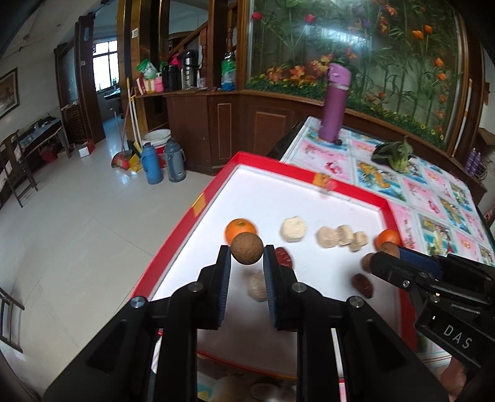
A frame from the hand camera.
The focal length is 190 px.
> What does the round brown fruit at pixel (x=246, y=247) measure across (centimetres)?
2.0 cm.
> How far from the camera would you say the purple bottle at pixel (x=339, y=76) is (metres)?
0.346 m.
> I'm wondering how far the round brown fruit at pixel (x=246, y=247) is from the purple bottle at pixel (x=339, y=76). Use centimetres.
47.2 cm.
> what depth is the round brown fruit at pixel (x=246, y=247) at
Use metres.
0.111 m.
